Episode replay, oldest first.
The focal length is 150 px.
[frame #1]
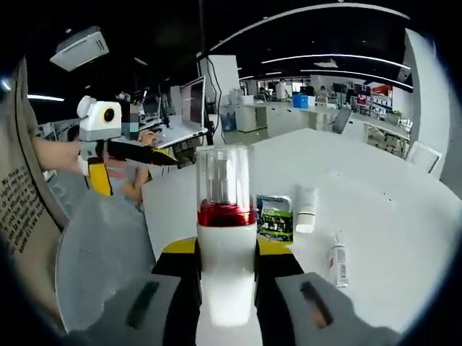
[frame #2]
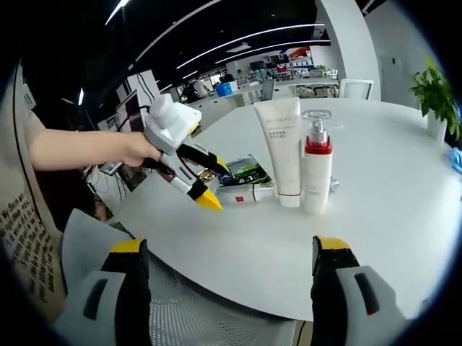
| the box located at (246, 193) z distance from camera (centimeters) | 29 |
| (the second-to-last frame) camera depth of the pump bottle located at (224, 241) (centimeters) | 9 |
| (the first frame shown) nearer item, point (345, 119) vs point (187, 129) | point (187, 129) |
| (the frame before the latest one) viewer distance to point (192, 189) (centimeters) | 49 |
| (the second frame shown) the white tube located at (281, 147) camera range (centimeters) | 20 |
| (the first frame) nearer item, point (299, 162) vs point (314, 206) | point (314, 206) |
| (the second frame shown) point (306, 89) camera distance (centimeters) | 339 |
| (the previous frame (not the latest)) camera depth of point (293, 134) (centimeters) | 90 |
